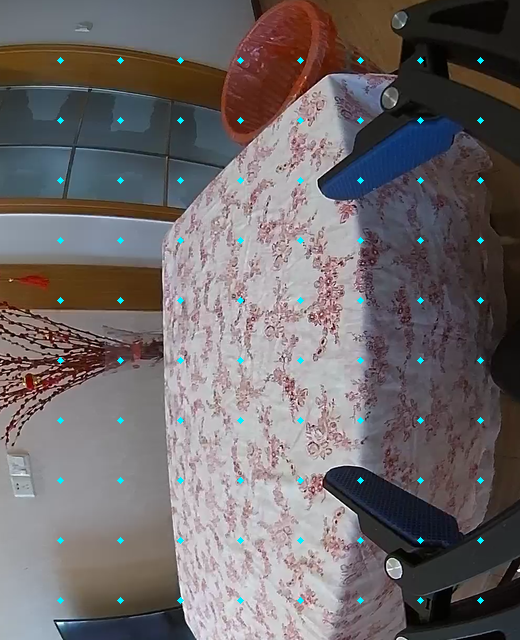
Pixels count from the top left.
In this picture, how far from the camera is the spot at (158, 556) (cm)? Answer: 105.0
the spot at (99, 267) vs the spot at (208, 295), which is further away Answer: spot at (99, 267)
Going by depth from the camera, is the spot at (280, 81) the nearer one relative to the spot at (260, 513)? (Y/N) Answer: N.
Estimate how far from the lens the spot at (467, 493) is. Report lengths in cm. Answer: 37.2
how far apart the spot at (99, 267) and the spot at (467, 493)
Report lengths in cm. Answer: 121.3
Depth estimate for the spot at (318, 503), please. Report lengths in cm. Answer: 27.9
